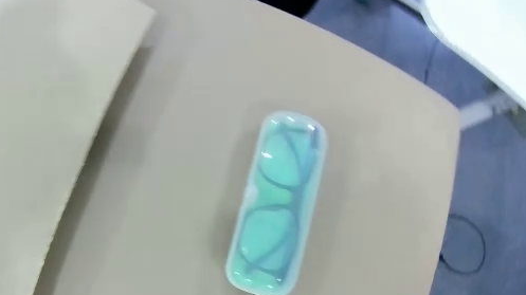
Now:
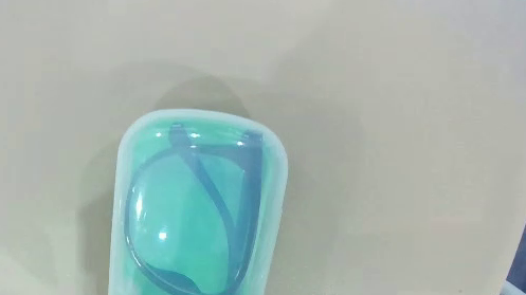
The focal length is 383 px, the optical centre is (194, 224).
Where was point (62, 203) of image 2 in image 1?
[224, 150]
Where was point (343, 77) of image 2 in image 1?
[346, 121]
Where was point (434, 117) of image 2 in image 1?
[388, 144]
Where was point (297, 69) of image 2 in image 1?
[328, 115]
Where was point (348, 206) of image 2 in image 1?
[350, 177]
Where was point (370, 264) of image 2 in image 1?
[362, 209]
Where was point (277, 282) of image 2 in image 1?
[318, 208]
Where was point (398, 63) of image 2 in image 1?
[370, 119]
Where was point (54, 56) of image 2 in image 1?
[230, 88]
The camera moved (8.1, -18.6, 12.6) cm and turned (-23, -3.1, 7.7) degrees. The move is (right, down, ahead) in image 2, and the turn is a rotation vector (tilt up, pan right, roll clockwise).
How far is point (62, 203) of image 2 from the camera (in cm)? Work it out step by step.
Match in image 1: (224, 150)
Lens distortion: small
Corrected for the turn = (224, 150) rotated by (23, 3.1, -7.7) degrees = (229, -40)
Shift in y = -40 - 203 = -243 px
Pixels from centre = -40 - 224 = -264 px
Depth = (focal length * move down - pixels from centre * move ahead) / shift = (383 * (-18.6) - (-264) * 12.6) / (-243) = (-7123.8 - (-3326.4)) / (-243) = -3797.4 / (-243) = 15.6 cm
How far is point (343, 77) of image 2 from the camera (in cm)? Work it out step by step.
Match in image 1: (346, 121)
Lens distortion: too large to triangulate
Estimated depth ~ 14.5 cm
